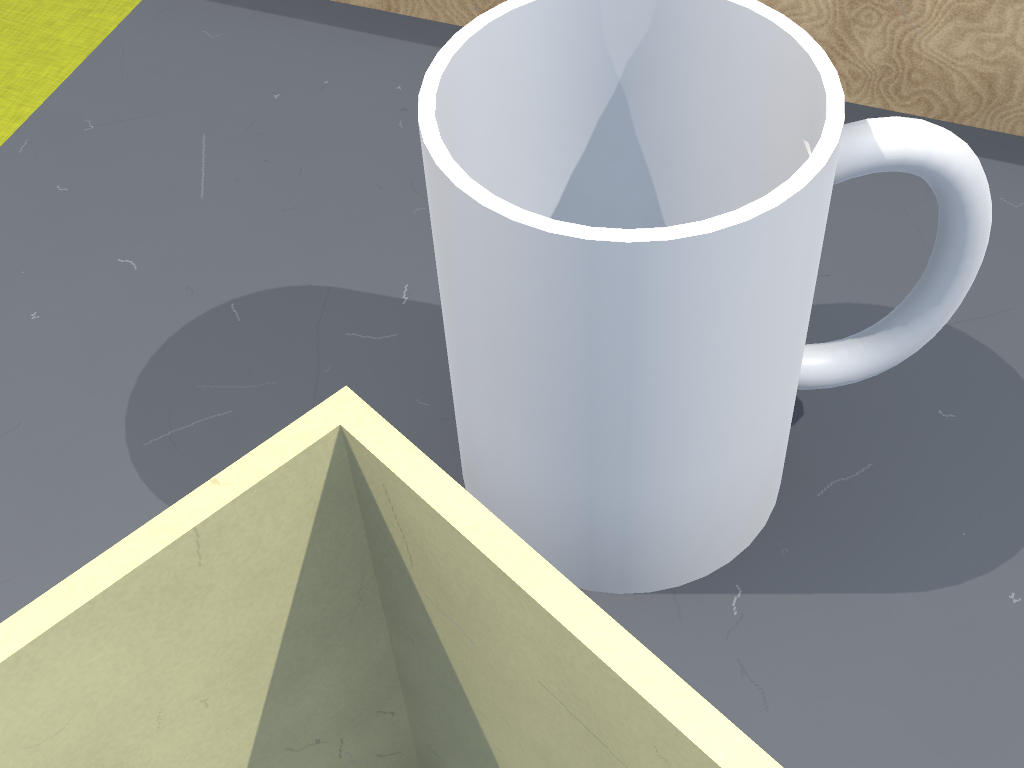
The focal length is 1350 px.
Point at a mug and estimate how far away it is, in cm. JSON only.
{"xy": [660, 330], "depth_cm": 22.5}
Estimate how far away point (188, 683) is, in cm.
17.5
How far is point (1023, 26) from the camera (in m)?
0.353
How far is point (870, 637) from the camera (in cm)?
27.8
